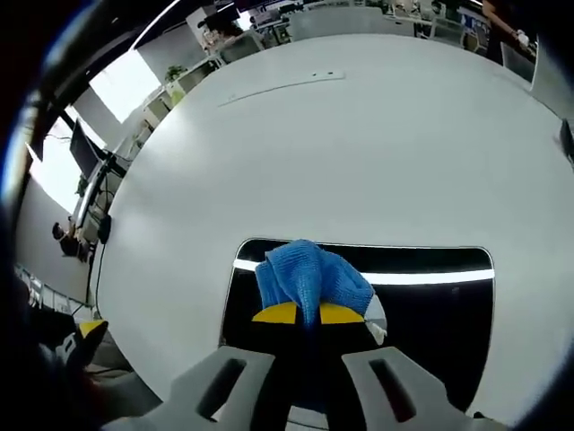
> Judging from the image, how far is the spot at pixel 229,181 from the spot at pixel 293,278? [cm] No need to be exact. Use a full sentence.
The Euclidean distance from the spot at pixel 229,181 to the spot at pixel 293,278 measures 17 centimeters.
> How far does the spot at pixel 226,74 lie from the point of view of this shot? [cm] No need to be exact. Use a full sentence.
The spot at pixel 226,74 lies at roughly 58 centimeters from the camera.
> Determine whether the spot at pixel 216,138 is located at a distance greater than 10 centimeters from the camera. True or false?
true
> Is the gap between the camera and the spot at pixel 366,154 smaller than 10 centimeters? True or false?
false
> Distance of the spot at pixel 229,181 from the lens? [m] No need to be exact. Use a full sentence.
In camera coordinates, the spot at pixel 229,181 has a depth of 0.23 meters.
